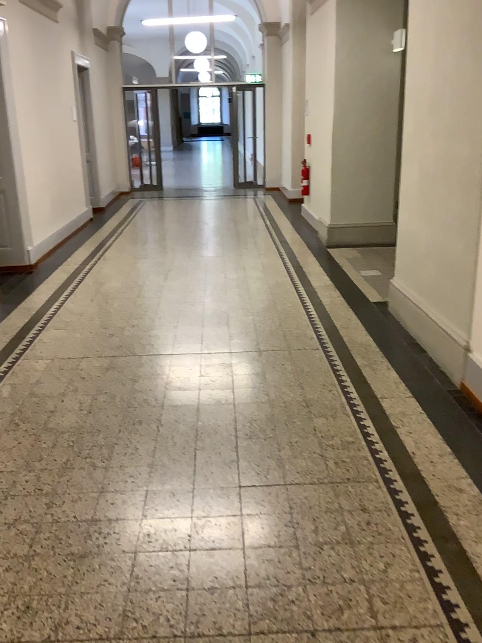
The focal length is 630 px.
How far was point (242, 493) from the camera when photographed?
2.71 m

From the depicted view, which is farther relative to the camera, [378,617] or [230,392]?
[230,392]

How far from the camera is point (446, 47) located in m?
3.72

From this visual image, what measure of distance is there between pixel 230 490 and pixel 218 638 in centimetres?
80

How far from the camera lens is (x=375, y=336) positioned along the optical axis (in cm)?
442

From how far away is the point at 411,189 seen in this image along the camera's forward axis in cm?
447

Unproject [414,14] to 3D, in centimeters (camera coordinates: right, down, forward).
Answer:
(113, -200, 405)

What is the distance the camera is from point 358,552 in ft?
7.69

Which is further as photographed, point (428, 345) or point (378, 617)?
point (428, 345)

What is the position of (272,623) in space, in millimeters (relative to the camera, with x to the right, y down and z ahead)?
(99, 953, 2036)

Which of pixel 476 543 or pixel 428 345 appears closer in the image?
pixel 476 543

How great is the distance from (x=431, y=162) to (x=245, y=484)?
2464 mm

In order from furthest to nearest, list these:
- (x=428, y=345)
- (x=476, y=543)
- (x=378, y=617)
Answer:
(x=428, y=345)
(x=476, y=543)
(x=378, y=617)

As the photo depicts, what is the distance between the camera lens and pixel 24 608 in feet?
6.90

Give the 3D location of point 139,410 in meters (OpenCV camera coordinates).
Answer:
(-0.56, 0.49, 3.48)

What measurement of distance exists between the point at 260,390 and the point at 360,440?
0.78m

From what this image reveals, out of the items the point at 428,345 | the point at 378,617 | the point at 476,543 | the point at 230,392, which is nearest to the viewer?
the point at 378,617

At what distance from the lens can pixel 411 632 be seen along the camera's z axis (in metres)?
1.99

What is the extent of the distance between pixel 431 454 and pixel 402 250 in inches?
83.3

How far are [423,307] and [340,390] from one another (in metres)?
1.06

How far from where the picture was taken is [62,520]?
8.37ft

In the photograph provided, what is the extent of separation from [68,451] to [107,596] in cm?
103

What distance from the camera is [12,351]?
14.2ft
